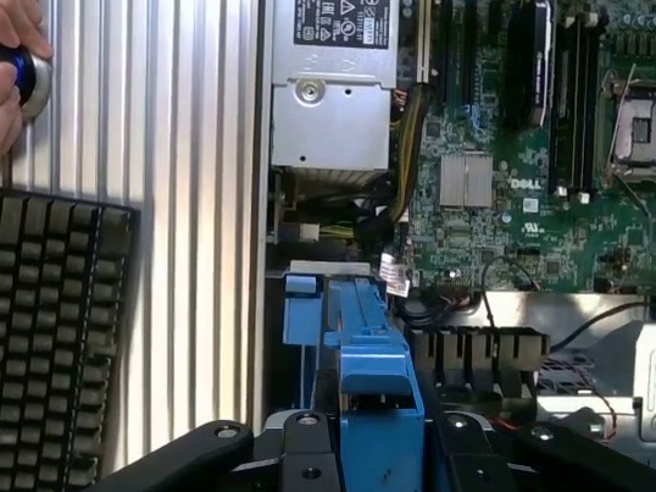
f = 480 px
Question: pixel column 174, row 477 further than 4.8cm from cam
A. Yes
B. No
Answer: A.

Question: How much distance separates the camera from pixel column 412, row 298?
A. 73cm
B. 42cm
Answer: B.

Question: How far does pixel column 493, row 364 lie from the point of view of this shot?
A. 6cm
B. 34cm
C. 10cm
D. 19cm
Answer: B.

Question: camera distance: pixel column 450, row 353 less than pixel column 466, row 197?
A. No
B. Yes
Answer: B.

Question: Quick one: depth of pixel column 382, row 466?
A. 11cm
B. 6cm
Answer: A.

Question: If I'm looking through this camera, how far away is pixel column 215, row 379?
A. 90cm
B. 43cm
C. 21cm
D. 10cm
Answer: B.

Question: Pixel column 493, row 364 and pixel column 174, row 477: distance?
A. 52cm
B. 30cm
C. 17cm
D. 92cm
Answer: B.

